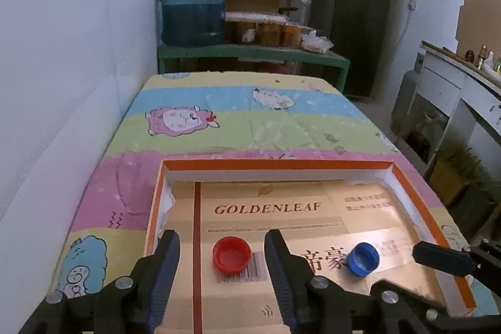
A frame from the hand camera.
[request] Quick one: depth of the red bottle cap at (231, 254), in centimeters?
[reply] 18.7 cm
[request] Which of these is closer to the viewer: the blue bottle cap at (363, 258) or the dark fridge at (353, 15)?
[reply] The blue bottle cap
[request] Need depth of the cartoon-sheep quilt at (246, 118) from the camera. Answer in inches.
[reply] 15.9 in
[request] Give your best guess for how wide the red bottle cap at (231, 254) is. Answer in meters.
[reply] 0.031 m
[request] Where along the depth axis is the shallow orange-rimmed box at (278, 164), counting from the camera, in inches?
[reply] 10.4 in
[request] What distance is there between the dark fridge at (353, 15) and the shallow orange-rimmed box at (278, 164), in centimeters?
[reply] 199.4 cm
